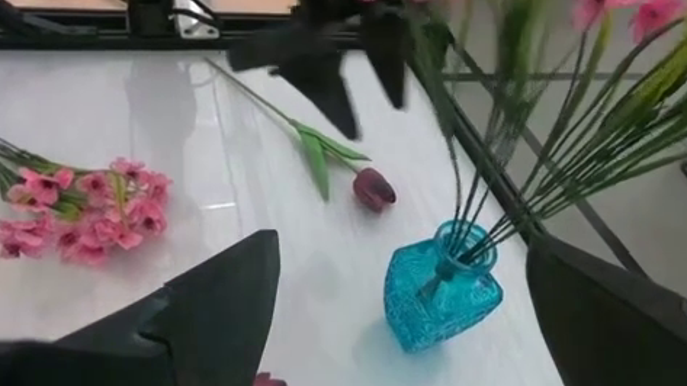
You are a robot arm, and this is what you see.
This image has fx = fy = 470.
depth from camera for the blue vase
Reply in plain English.
Measured from the camera, the blue vase is 345mm away.
will need to grip the blue vase, how wide is it
Reply in plain English.
The width across the blue vase works out to 78mm.
